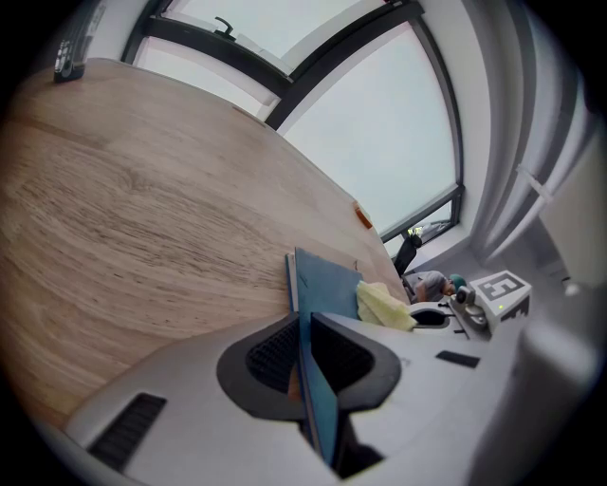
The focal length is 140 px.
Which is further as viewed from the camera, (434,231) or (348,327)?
(434,231)

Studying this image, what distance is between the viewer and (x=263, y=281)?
11.3cm

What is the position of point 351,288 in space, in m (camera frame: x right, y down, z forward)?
(0.063, 0.060, 0.178)

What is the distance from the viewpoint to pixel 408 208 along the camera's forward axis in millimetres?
1288

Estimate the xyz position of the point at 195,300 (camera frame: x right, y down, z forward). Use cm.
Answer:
(-6.6, 3.5, 7.2)

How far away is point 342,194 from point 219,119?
47.4cm

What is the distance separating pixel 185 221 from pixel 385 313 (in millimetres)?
211

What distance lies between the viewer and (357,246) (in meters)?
0.32

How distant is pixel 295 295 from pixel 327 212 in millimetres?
225

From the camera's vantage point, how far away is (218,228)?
10.8cm

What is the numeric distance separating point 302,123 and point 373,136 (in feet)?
1.51

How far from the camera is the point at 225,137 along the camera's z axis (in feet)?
0.61

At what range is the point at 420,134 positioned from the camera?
70.6 centimetres

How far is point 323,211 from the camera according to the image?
0.943 feet

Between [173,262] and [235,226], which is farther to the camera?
[235,226]

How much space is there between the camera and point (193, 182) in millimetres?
110

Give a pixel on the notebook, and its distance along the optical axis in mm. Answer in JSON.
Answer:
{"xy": [322, 284], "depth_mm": 142}

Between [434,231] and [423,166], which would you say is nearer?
[423,166]
